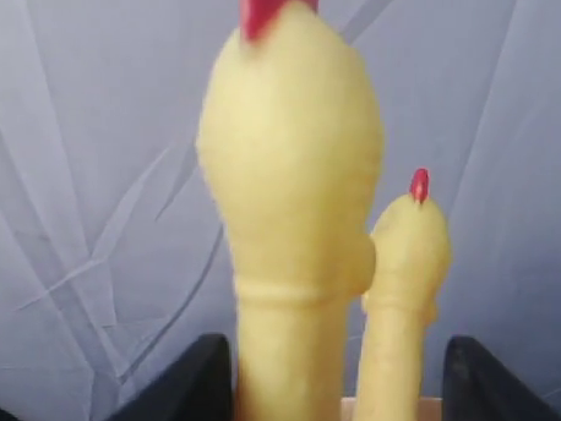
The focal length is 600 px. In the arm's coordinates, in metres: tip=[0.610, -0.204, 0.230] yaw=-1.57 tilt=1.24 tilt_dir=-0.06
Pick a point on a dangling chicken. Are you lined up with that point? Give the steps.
Dangling chicken: at (290, 126)
Spot straight below the gripper: (342, 376)
Error right in the image ~ -0.017 m
Error up in the image ~ 0.016 m
Image right, in the arm's axes = (cos(yaw), sin(yaw)) = (cos(-1.57), sin(-1.57)) = (0.001, -1.000)
Image up, in the arm's axes = (-sin(yaw), cos(yaw)) = (1.000, 0.001)
Move = error right * image right + error up * image up = -0.017 * (0.001, -1.000) + 0.016 * (1.000, 0.001) = (0.016, 0.017) m
Goal = tip + move = (0.610, -0.204) + (0.016, 0.017) = (0.626, -0.187) m
Distance to move = sqrt(0.016**2 + 0.017**2) = 0.023 m
Lined up (within 0.02 m)? 0.023 >= 0.02, so no
